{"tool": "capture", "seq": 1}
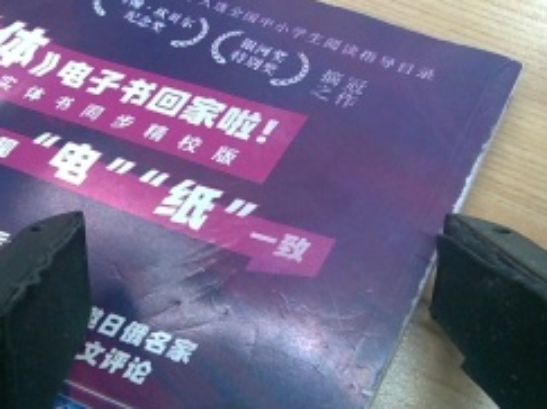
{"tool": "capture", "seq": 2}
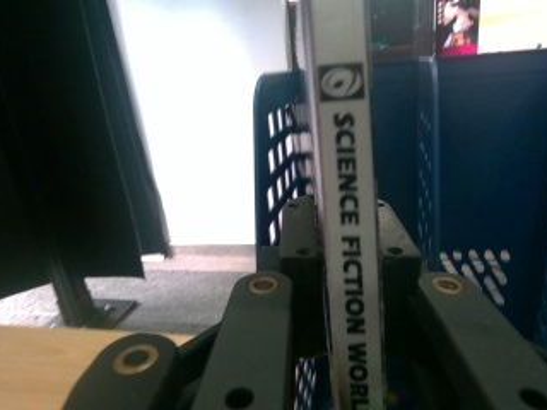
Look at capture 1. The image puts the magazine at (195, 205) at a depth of 11.1 centimetres.
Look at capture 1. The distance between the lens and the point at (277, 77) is 13.3 centimetres.
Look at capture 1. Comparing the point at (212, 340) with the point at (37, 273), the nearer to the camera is the point at (37, 273).
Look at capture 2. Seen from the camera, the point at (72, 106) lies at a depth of 130.4 centimetres.
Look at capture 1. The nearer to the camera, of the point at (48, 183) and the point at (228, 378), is the point at (228, 378).
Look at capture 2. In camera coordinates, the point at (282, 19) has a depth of 154.5 centimetres.
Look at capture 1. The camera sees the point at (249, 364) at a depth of 9.3 centimetres.
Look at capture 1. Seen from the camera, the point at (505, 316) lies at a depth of 7.6 centimetres.
